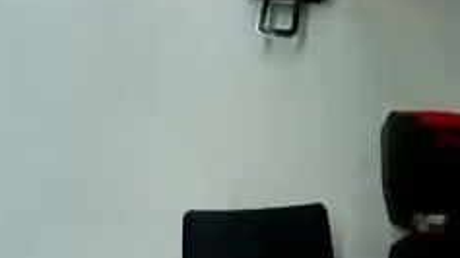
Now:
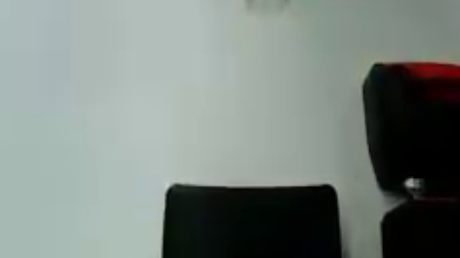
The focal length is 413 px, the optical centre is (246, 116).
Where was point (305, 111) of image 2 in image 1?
[320, 145]
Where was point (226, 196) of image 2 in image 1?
[238, 215]
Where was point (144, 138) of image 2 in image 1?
[170, 160]
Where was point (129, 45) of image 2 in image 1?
[162, 74]
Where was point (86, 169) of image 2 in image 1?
[115, 184]
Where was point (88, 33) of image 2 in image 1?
[125, 61]
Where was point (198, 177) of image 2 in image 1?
[213, 203]
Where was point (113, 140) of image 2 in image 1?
[142, 160]
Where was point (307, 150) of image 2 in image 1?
[319, 181]
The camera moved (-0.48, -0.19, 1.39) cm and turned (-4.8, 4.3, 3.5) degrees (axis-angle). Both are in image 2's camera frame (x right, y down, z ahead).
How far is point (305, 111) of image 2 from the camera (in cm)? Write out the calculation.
Match in image 1: (320, 145)
Lens distortion: small
Corrected for the turn = (320, 145) rotated by (4.8, -4.3, -3.5) degrees = (289, 107)
Disparity in x = 289 − 305 = -16 px
Pixels from centre = 289 − 246 = 43 px
Depth = (focal length × move right − pixels from centre × move ahead) ÷ disparity = (413 × (-0.48) − 43 × 1.39) ÷ (-16) = (-198.24 − 59.77) ÷ (-16) = -258.01 ÷ (-16) = 16.1 cm
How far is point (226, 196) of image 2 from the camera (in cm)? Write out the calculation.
Match in image 1: (238, 215)
Lens distortion: small
Corrected for the turn = (238, 215) rotated by (4.8, -4.3, -3.5) degrees = (212, 181)
Disparity in y = 181 − 196 = -15 px
Pixels from centre = 181 − 116 = 65 px
Depth = (focal length × move down − pixels from centre × move ahead) ÷ disparity = (413 × (-0.19) − 65 × 1.39) ÷ (-15) = (-78.47 − 90.35) ÷ (-15) = -168.82 ÷ (-15) = 11.3 cm
